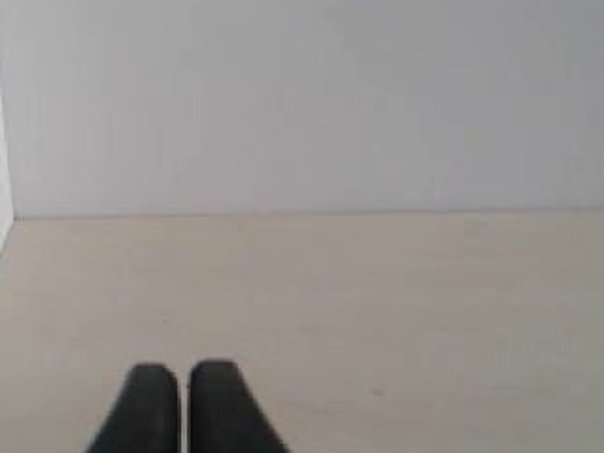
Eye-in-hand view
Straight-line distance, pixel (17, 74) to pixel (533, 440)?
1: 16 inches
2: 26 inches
1: 16 inches

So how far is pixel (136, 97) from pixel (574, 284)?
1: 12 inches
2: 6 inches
1: 12 inches

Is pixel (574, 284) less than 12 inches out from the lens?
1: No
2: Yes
1: No

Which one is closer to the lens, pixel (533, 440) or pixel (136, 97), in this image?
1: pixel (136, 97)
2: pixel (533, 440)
2: pixel (533, 440)

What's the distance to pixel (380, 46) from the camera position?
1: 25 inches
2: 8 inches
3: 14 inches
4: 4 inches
1: 25 inches

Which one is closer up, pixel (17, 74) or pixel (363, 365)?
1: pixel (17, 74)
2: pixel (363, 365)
2: pixel (363, 365)

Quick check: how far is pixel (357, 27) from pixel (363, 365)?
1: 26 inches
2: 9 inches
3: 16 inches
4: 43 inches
2: 9 inches

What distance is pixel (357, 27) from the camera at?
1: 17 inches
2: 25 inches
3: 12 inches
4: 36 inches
2: 25 inches

